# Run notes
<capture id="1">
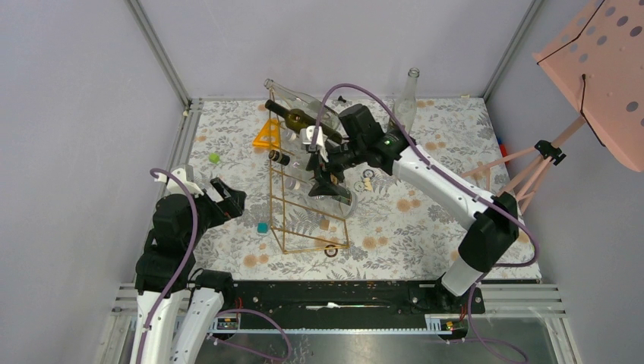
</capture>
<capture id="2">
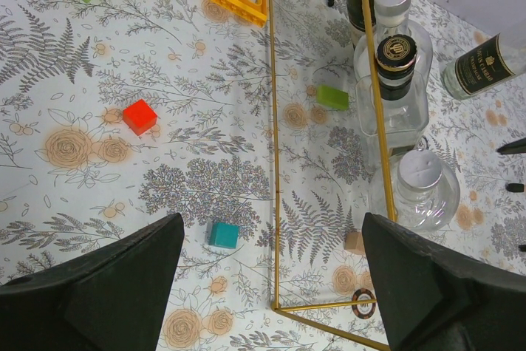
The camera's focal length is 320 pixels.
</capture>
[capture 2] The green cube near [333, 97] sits 37.8 cm from the gripper's fingertips.
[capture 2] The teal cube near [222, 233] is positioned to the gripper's left.
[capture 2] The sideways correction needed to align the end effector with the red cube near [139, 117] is 14.6 cm left.
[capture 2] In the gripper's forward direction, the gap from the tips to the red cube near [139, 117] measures 18.6 cm.
